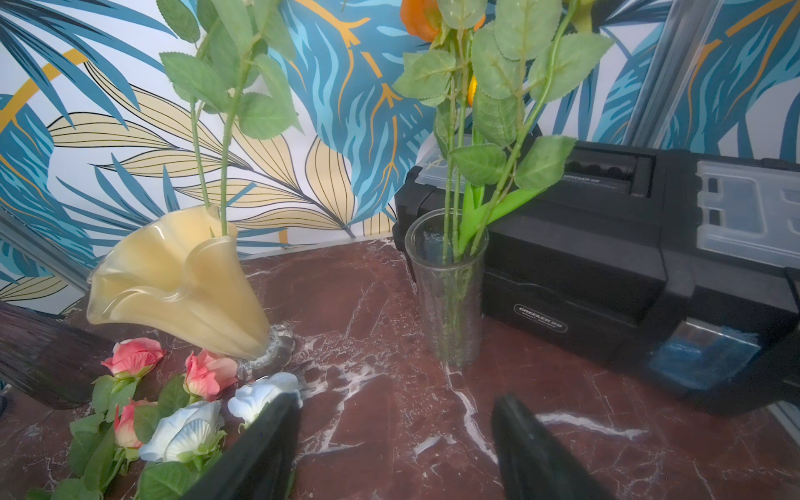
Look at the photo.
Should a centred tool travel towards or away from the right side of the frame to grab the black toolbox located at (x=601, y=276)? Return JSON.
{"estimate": "towards"}
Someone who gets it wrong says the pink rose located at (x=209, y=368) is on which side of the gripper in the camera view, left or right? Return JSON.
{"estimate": "right"}
